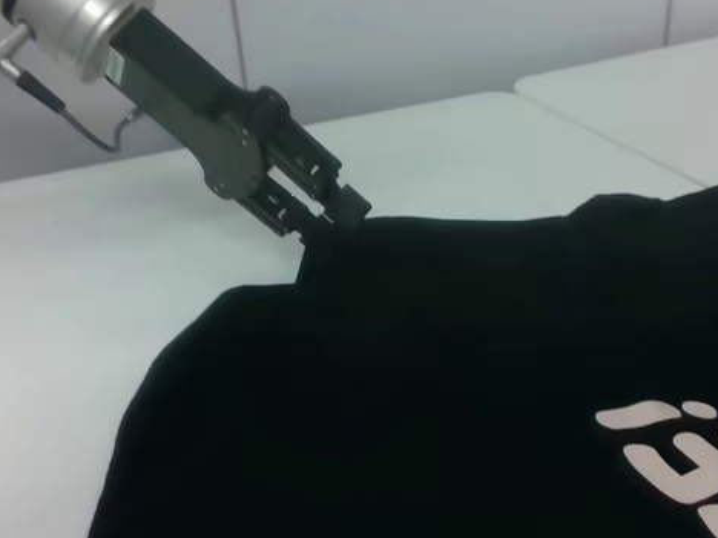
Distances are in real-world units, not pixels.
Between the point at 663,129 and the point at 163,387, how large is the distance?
1.434 ft

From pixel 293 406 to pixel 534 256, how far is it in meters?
0.181

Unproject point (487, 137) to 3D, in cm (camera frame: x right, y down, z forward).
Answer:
(9.7, -10.0, 70.9)

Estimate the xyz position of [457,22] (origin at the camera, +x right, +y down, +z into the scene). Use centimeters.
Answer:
(8.7, -21.8, 83.0)

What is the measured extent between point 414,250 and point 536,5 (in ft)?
1.325

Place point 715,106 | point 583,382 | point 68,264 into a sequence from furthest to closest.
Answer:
1. point 715,106
2. point 68,264
3. point 583,382

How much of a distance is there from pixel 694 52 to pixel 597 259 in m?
0.427

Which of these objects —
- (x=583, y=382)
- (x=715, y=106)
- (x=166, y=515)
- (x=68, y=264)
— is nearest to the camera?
(x=166, y=515)

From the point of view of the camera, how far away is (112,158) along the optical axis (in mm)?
794

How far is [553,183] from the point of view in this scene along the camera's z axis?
2.036ft

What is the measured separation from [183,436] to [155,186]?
33.0cm

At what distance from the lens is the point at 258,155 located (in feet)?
1.608

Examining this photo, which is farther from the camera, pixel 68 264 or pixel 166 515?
pixel 68 264

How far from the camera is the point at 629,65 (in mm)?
838

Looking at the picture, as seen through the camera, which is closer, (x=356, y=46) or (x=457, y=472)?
(x=457, y=472)

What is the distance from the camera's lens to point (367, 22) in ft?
2.650

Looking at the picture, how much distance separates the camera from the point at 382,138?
72.4cm

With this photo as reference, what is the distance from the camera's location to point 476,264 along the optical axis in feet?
1.692

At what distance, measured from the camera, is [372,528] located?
34.1cm

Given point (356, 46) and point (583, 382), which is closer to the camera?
point (583, 382)

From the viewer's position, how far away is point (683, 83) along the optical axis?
779 millimetres

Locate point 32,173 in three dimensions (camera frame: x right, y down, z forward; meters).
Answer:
(-0.273, -0.079, 0.782)

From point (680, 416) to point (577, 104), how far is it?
413 millimetres
